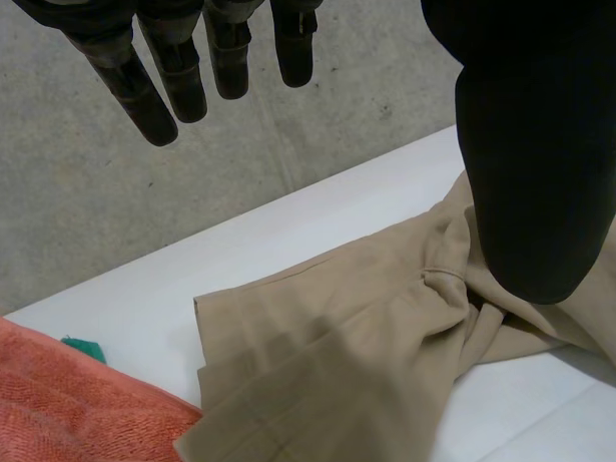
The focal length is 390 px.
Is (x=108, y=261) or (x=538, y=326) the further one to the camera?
(x=108, y=261)

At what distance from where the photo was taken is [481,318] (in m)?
0.310

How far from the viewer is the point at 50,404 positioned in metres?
0.238

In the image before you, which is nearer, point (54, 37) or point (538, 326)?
point (538, 326)

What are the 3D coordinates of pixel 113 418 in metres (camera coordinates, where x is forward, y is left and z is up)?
(0.222, 0.112, -0.108)

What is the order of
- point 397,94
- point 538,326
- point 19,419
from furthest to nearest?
point 397,94
point 538,326
point 19,419

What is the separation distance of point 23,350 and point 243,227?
352 mm

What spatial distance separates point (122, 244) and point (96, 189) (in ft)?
0.298

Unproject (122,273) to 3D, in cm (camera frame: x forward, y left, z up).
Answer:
(58.7, 27.8, -6.3)

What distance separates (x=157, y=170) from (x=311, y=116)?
263 millimetres

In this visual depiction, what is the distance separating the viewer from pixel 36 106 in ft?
1.744

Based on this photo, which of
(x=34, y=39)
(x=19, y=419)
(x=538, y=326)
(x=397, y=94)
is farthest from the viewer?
(x=397, y=94)

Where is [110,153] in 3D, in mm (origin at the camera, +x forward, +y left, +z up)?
(576, 290, 113)

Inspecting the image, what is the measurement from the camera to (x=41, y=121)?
0.538m

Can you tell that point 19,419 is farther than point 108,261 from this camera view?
No

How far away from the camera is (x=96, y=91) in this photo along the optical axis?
1.804ft

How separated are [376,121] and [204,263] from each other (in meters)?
0.395

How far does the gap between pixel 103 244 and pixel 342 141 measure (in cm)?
42.5

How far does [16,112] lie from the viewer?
1.727 feet

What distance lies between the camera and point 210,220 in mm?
651

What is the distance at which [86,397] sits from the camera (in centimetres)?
25.5

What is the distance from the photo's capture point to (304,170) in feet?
2.249

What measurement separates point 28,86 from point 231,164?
0.289 metres
